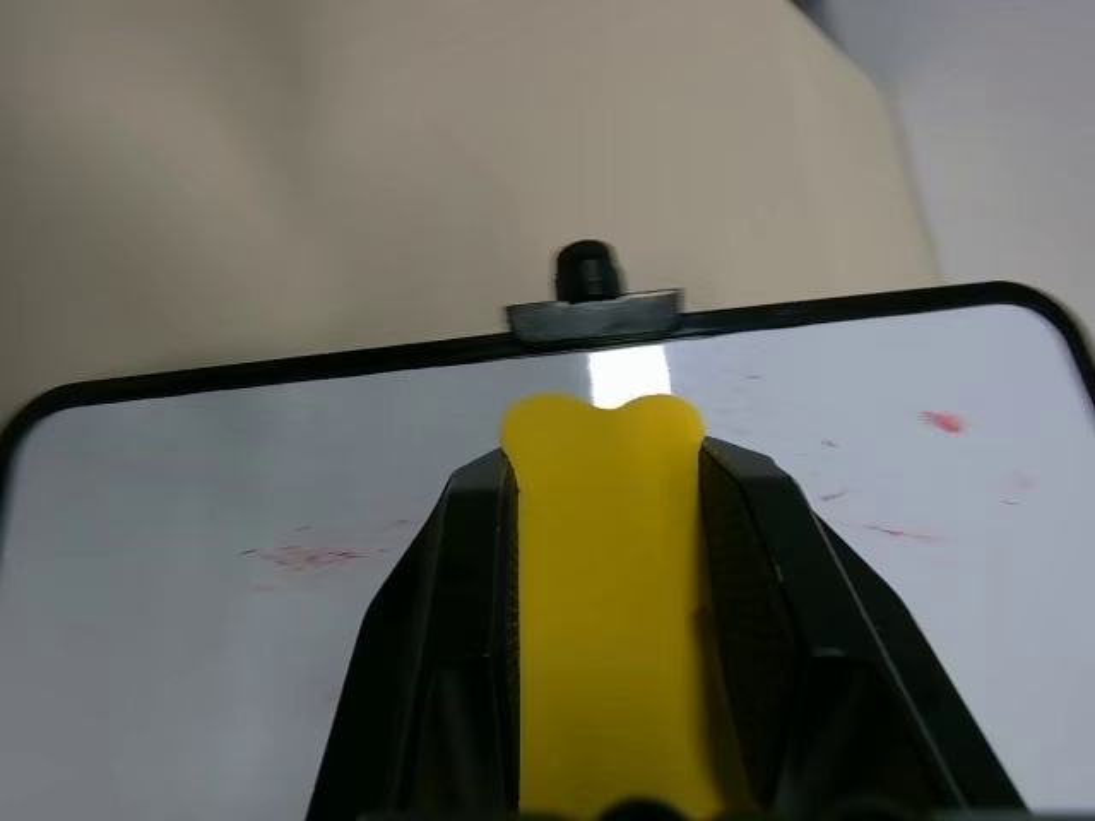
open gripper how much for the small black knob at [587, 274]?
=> Around 12 mm
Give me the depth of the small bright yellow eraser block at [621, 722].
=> Around 78 mm
